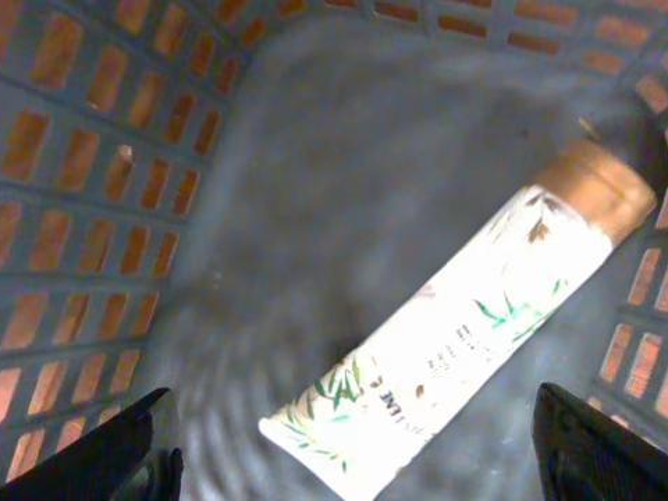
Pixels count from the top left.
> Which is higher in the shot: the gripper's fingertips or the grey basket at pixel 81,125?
the grey basket at pixel 81,125
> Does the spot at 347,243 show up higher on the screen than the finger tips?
yes
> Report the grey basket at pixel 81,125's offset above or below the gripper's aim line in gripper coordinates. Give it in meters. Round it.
0.04 m up
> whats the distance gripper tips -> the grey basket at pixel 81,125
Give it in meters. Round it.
0.18 m
